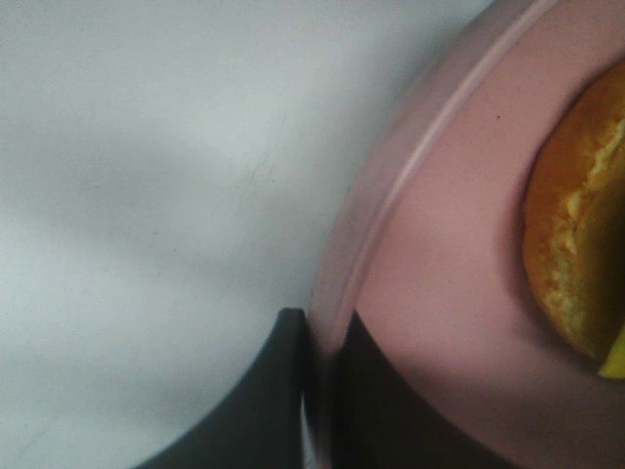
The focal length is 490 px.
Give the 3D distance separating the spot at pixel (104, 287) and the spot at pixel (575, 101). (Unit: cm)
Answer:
16.4
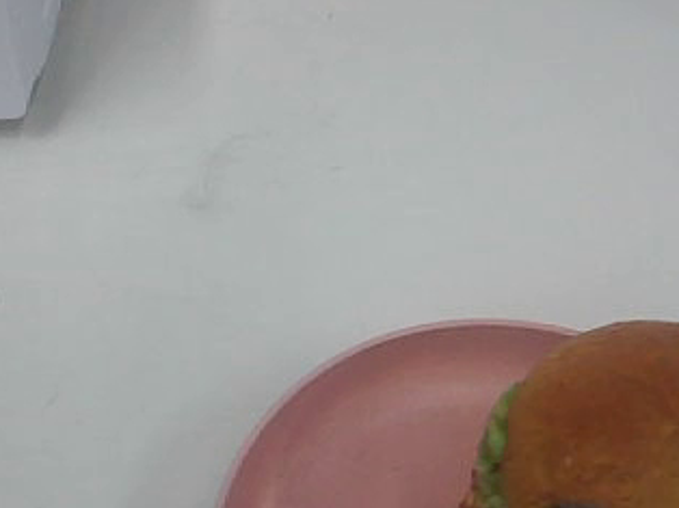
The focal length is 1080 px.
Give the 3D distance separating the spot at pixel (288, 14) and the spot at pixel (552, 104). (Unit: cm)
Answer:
15.4
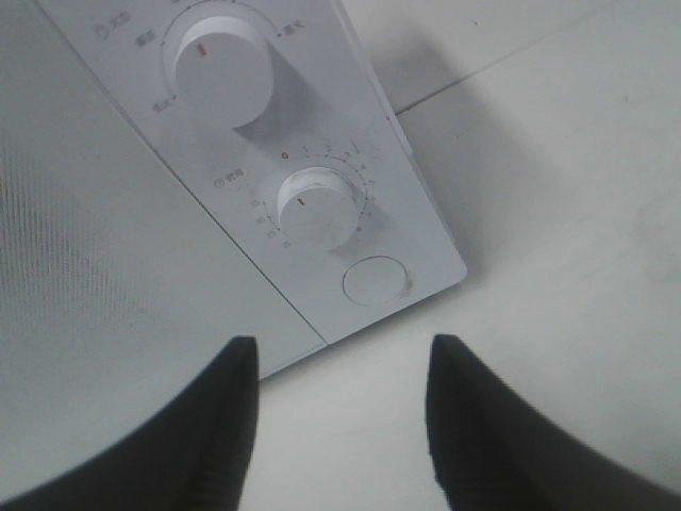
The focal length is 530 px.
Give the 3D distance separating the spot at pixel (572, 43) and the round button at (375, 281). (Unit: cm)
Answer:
31.1
